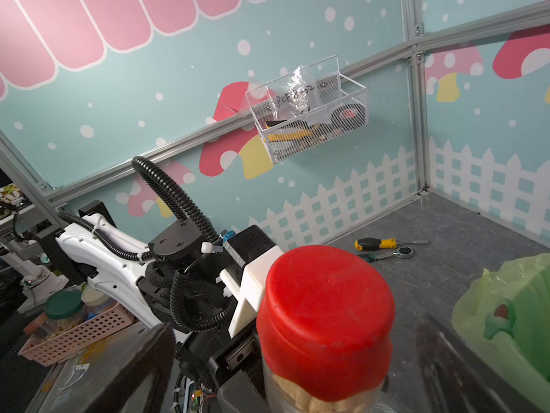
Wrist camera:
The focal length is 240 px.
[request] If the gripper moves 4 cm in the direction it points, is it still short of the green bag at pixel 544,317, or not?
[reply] yes
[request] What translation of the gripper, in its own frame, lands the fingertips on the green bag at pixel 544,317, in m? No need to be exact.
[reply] right: 0.23 m, down: 0.09 m and forward: 0.09 m
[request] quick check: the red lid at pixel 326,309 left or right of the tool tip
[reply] right
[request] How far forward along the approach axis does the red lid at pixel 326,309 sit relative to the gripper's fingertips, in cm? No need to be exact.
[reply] approximately 1 cm
